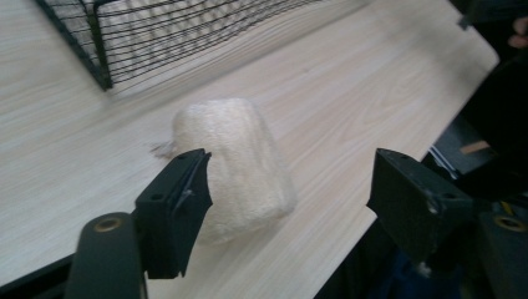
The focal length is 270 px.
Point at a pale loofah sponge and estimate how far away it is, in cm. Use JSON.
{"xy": [218, 125], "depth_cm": 15.3}
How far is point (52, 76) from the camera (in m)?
0.184
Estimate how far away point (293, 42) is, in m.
0.287
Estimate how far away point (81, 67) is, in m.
0.194
